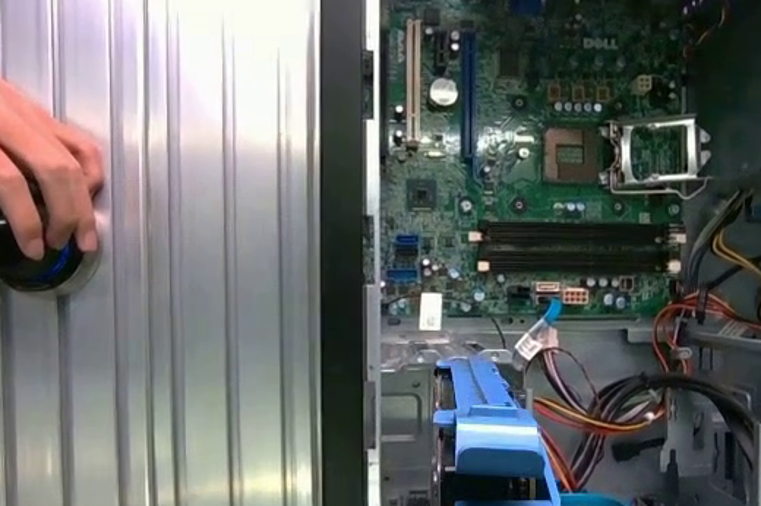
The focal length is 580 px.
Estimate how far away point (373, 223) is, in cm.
26.9
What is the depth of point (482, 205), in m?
0.427
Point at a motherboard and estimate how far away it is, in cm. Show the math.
Pixel: (507, 220)
Edge pixels: (531, 311), (533, 10)
Size in the image = √((533 − 531)² + (311 − 10)²) = 301 px
Actual size ≈ 22.4 cm
Distance = focal length × actual size ÷ size in the image = 580 × 22.4 ÷ 301 = 43.2 cm
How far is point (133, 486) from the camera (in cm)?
42.5
